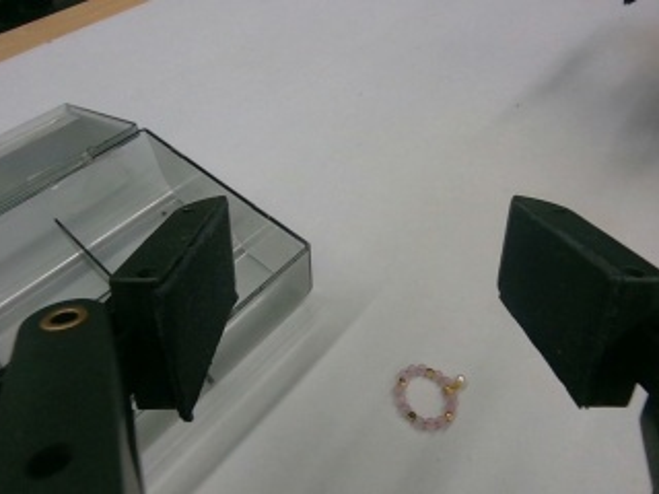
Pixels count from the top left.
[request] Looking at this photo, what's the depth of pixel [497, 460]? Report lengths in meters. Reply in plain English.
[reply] In this image, the depth of pixel [497, 460] is roughly 0.174 m.
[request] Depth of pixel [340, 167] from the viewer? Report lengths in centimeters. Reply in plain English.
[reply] From the lens, pixel [340, 167] is about 28.3 cm away.
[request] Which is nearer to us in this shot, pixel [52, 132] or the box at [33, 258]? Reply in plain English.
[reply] Weighing pixel [52, 132] against the box at [33, 258] for camera distance, the nearer is the box at [33, 258].
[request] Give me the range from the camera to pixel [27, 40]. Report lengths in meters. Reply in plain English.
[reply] Pixel [27, 40] sits 0.405 m from the camera.
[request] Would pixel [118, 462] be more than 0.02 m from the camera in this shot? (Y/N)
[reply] Y
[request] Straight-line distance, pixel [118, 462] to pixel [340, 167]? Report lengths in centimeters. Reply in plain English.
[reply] The actual distance between pixel [118, 462] and pixel [340, 167] is close to 24.7 cm.
